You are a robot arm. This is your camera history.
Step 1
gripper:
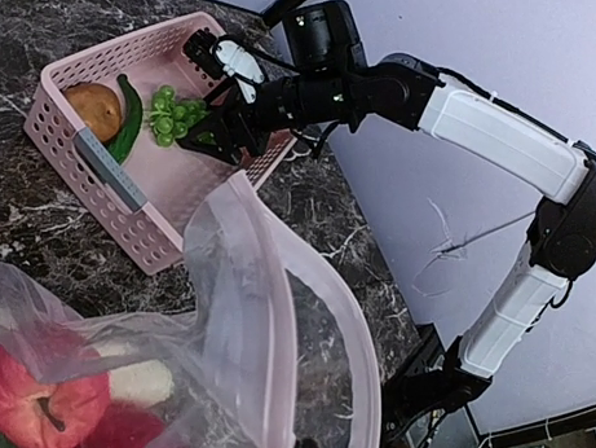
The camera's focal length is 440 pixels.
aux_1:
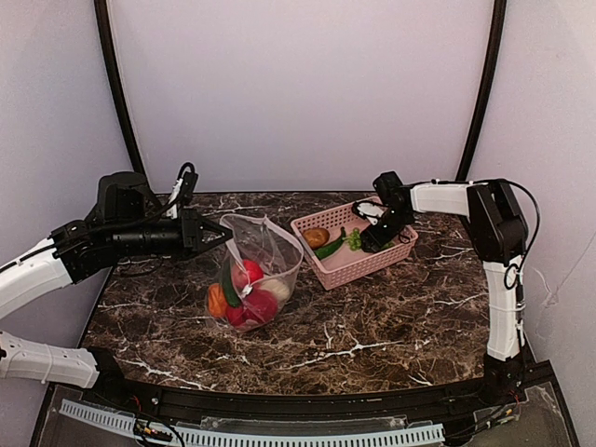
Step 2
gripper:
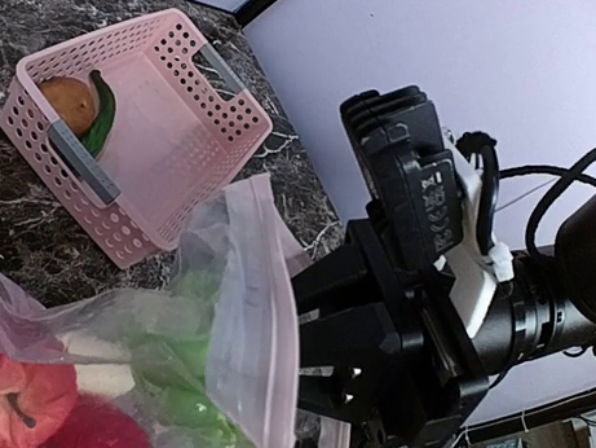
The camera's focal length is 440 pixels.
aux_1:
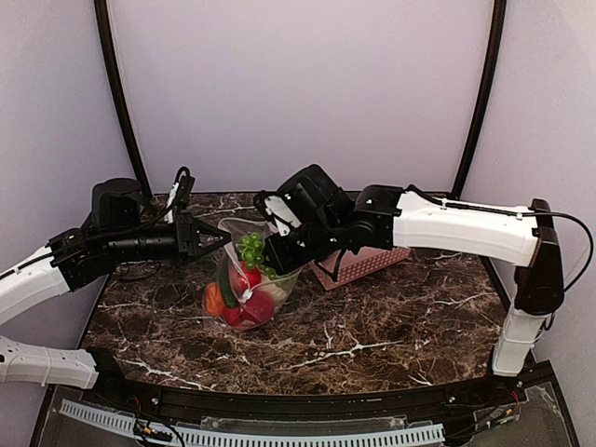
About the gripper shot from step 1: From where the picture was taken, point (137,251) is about 38.5 cm away.
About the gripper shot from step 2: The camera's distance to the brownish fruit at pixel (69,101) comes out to 35.7 cm.
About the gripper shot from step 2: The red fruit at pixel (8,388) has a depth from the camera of 19.2 cm.
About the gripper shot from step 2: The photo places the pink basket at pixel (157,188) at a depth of 47.9 cm.
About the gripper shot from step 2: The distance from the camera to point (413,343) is 15.4 cm.
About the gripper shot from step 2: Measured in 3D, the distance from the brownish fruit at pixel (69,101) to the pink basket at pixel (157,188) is 15.0 cm.
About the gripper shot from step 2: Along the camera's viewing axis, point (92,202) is 35.3 cm out.
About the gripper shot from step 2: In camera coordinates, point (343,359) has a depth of 15.6 cm.
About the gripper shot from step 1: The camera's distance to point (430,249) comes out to 82.0 cm.
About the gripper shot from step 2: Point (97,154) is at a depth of 42.4 cm.
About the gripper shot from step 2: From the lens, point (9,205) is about 32.8 cm away.
